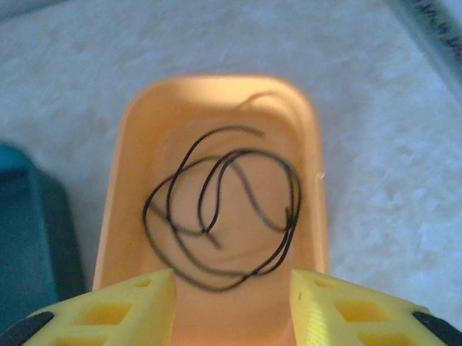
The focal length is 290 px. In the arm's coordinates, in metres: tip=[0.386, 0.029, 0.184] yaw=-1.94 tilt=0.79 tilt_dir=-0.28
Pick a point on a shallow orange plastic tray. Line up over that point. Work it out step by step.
Shallow orange plastic tray: at (178, 108)
Going straight down, the gripper lands at: (247, 277)
Error right in the image ≈ -0.065 m
Error up in the image ≈ 0.158 m
Image right, in the arm's axes = (cos(yaw), sin(yaw)) = (cos(-1.94), sin(-1.94)) = (-0.361, -0.933)
Image up, in the arm's axes = (-sin(yaw), cos(yaw)) = (0.933, -0.361)
Move = error right × image right + error up × image up = -0.065 × (-0.361, -0.933) + 0.158 × (0.933, -0.361) = (0.171, 0.004) m
Target = tip + move = (0.386, 0.029) + (0.171, 0.004) = (0.557, 0.033) m
Distance to move = √(0.171² + 0.004²) = 0.171 m
Lined up to begin with (within 0.02 m)? 0.171 ≥ 0.02, so no
